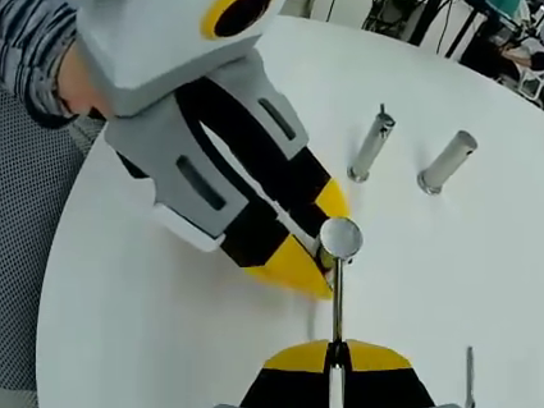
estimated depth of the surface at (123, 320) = 14.6 centimetres
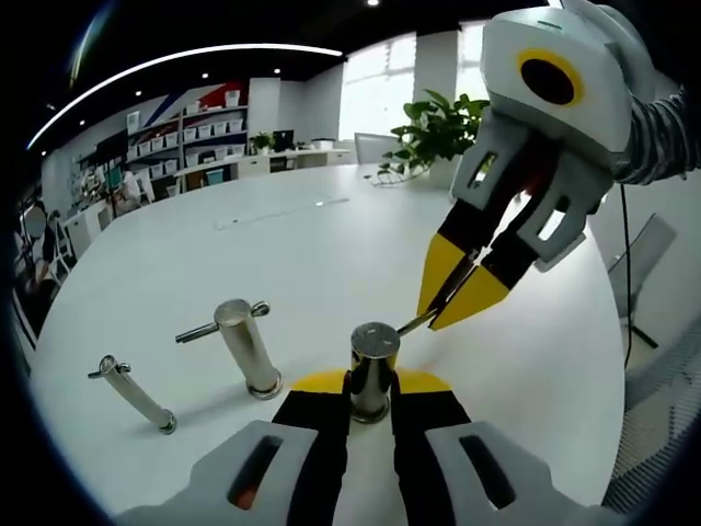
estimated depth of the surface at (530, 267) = 28.5 centimetres
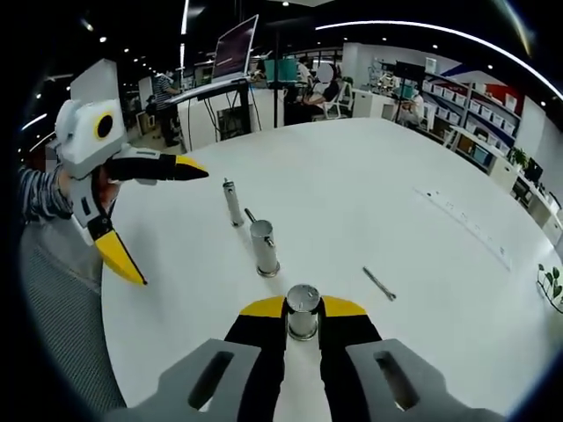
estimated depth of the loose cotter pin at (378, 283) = 17.8 centimetres
